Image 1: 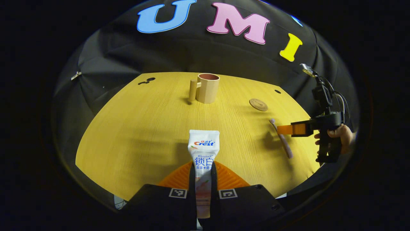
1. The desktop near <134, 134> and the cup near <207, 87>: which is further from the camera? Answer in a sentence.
In this photo, of the desktop near <134, 134> and the cup near <207, 87>, the more distant one is the cup.
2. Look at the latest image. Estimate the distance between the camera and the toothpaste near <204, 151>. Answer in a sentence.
Looking through the camera, the toothpaste near <204, 151> is about 130 millimeters away.
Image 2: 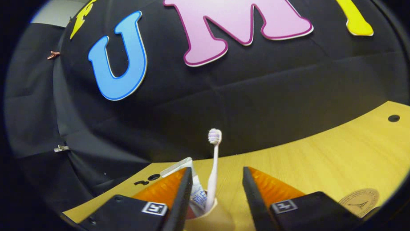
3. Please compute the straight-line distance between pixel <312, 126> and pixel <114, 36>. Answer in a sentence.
The real-world distance between pixel <312, 126> and pixel <114, 36> is approximately 758 millimeters.
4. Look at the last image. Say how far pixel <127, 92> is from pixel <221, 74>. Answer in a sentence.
The vector from pixel <127, 92> to pixel <221, 74> has a length of 321 millimeters.
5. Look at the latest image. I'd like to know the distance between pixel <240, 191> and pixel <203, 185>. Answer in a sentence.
Going straight from pixel <240, 191> to pixel <203, 185> covers 116 millimeters.
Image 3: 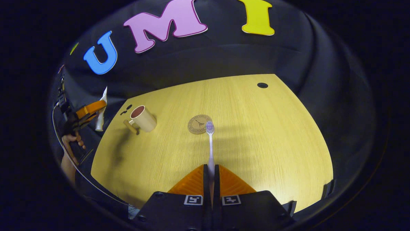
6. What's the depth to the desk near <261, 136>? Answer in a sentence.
From the lens, the desk near <261, 136> is about 300 millimeters away.
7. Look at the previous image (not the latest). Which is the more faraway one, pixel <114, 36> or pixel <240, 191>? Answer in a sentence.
As for pixel <114, 36> and pixel <240, 191>, the farther away is pixel <114, 36>.
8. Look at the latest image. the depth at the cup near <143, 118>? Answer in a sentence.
The cup near <143, 118> appears at a camera distance of 372 millimeters.
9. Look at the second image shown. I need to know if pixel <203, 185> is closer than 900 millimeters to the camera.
Yep.
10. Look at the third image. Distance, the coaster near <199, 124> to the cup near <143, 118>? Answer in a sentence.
The actual distance between the coaster near <199, 124> and the cup near <143, 118> is close to 215 millimeters.
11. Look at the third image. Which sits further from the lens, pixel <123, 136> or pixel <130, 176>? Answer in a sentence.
Seen from the camera, of pixel <130, 176> and pixel <123, 136> the further one is pixel <123, 136>.
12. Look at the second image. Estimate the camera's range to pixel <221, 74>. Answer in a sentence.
Looking through the camera, pixel <221, 74> is about 348 millimeters away.
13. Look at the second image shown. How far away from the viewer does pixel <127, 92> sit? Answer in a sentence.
Pixel <127, 92> lies at roughly 430 millimeters from the camera.
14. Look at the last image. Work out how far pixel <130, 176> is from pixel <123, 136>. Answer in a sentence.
The real-world distance between pixel <130, 176> and pixel <123, 136> is approximately 270 millimeters.
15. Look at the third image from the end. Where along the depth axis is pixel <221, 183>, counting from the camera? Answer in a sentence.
In camera coordinates, pixel <221, 183> has a depth of 81 millimeters.
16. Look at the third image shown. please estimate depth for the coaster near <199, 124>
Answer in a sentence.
The coaster near <199, 124> lies at roughly 395 millimeters from the camera.
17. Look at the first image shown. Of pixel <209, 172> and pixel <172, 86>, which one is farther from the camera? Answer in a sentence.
Of pixel <172, 86> and pixel <209, 172>, the more remote from the camera is pixel <172, 86>.
